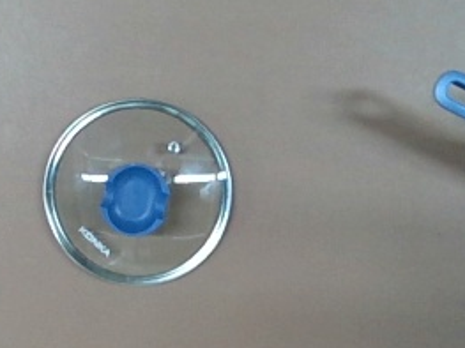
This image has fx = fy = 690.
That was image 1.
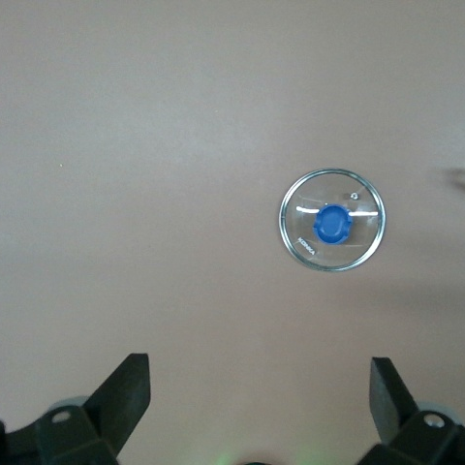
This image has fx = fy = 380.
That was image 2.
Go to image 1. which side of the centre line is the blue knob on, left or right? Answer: left
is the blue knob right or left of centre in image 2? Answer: right
